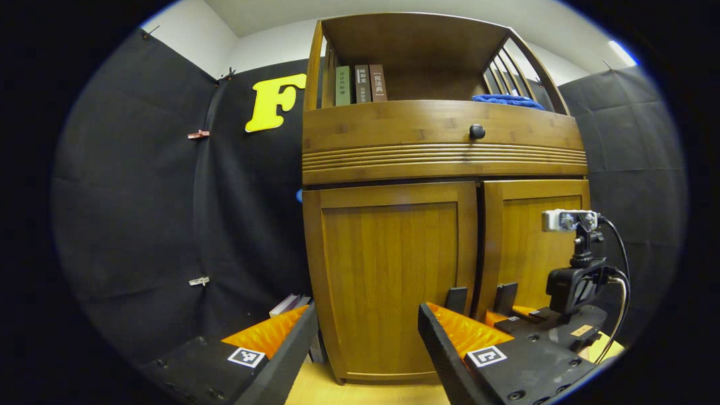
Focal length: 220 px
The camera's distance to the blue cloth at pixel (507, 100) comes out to 13.8 in.
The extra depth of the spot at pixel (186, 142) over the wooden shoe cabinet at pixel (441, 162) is 14.7 in.
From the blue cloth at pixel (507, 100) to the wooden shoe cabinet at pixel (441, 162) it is 11.7 in.
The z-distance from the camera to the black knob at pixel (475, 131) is 10.9 in.
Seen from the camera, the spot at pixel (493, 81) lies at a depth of 23.3 in.
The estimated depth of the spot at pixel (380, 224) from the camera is 12.9 in.
